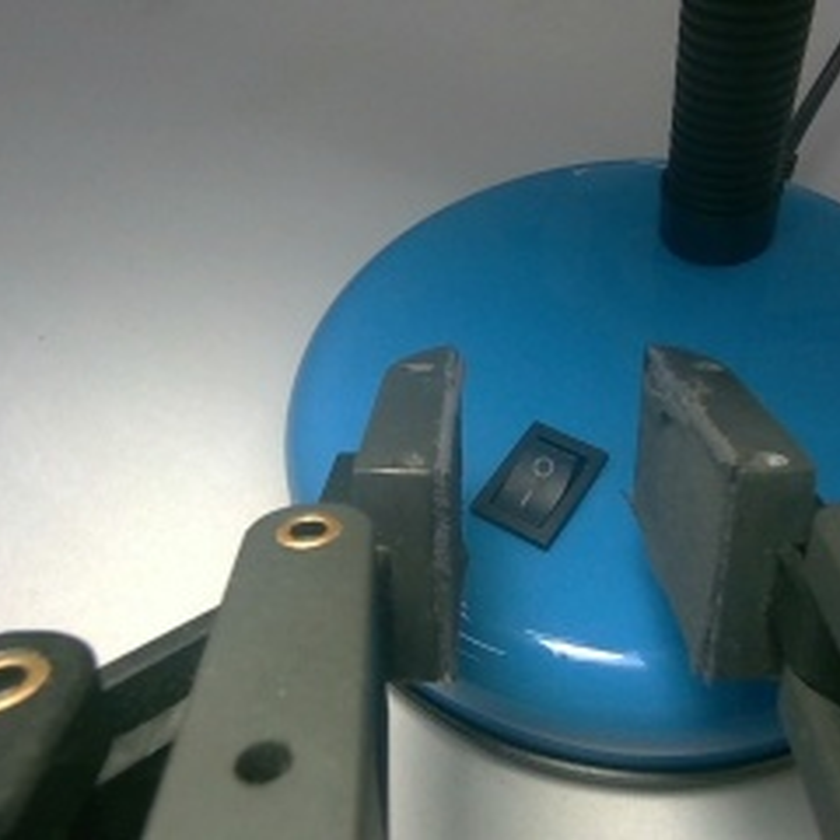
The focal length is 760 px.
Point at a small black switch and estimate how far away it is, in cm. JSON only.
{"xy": [530, 498], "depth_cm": 12.6}
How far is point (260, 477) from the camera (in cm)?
16.6
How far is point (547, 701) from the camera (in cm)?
11.4
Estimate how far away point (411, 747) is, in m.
0.128
